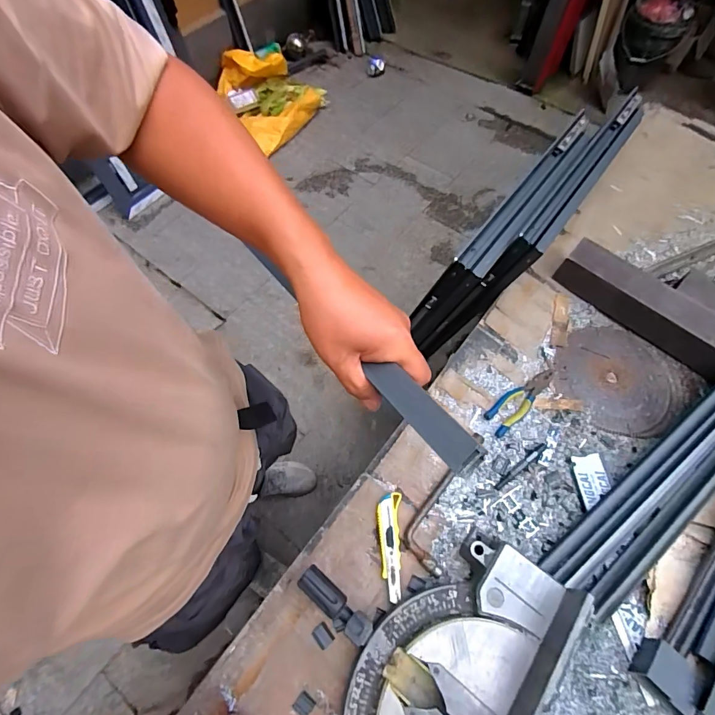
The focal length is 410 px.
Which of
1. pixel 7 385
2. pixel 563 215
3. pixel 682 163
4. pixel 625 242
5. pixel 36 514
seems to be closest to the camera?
pixel 7 385

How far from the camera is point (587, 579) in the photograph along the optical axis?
700mm

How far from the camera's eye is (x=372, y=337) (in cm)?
35.6

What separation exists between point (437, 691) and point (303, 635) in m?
0.211

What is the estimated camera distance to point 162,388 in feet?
1.056

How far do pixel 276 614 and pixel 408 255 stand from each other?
4.993 ft

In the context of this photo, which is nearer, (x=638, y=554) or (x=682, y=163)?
(x=638, y=554)

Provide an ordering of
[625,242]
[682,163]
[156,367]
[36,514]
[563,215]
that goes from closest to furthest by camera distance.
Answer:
[36,514], [156,367], [563,215], [625,242], [682,163]

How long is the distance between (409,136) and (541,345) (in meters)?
1.673

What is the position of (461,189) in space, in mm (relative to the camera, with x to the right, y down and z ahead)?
(509, -826, 2022)

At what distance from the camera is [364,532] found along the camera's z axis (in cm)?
72.7

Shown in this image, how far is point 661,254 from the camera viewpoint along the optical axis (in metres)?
1.035

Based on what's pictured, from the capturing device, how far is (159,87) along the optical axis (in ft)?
1.021

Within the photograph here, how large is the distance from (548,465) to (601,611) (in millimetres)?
237

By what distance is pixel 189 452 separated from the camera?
1.152 feet

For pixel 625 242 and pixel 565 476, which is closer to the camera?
pixel 565 476

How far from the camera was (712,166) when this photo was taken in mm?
1142

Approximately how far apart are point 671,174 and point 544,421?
85.4 cm

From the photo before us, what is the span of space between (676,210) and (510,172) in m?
1.111

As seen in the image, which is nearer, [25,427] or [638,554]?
[25,427]

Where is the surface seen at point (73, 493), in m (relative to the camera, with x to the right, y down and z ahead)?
(-0.176, 0.084, 0.256)

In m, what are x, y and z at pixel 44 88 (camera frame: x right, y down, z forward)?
(-0.180, -0.155, 0.231)

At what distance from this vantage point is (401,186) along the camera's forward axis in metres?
2.026
